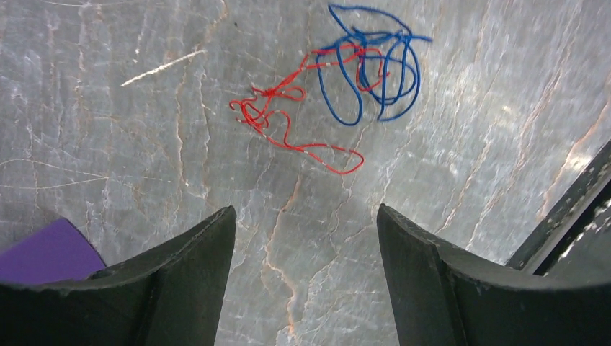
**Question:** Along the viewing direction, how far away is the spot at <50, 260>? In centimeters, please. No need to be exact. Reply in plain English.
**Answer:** The z-distance from the camera to the spot at <50, 260> is 23 centimeters.

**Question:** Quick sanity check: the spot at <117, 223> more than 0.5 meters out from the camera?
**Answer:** no

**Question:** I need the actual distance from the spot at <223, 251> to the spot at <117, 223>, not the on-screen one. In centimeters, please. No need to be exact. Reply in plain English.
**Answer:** The spot at <117, 223> lies at a distance from the spot at <223, 251> of about 18 centimeters.

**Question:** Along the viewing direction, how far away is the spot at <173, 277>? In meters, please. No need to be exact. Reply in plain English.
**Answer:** The depth of the spot at <173, 277> is 0.08 meters.

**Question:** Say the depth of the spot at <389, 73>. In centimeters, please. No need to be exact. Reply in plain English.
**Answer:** The camera sees the spot at <389, 73> at a depth of 22 centimeters.

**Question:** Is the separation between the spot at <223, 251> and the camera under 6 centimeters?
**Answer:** no

